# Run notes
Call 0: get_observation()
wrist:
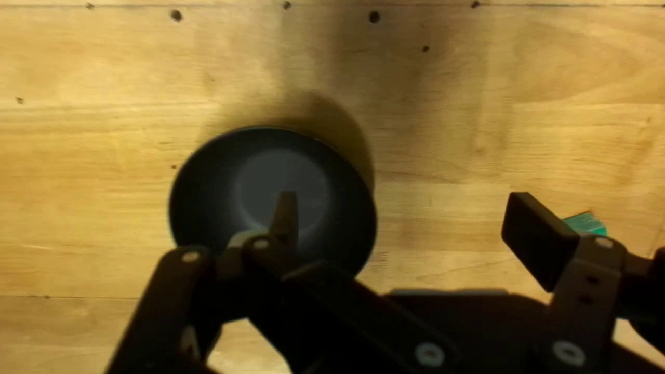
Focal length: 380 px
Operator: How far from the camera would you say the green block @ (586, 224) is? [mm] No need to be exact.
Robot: 370 mm.
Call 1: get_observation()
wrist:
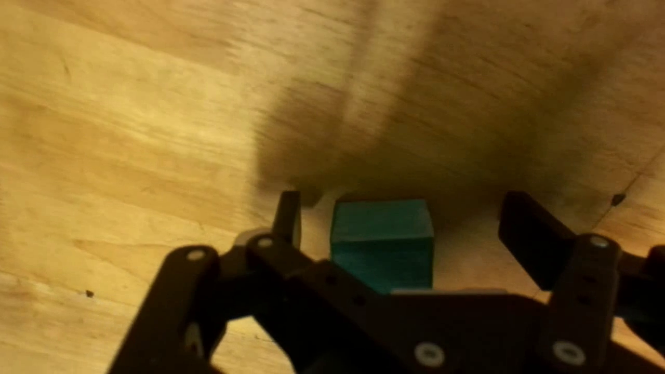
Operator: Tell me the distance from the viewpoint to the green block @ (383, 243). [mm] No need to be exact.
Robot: 142 mm.
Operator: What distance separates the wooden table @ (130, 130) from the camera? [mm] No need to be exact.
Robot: 162 mm.
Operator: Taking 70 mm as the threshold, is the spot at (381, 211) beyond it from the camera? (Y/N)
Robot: Y.
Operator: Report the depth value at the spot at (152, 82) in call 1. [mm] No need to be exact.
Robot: 152 mm.
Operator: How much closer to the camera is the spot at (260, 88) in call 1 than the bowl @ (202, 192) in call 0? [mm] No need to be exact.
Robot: 199 mm.
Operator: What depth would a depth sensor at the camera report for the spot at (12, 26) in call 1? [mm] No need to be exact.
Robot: 146 mm.
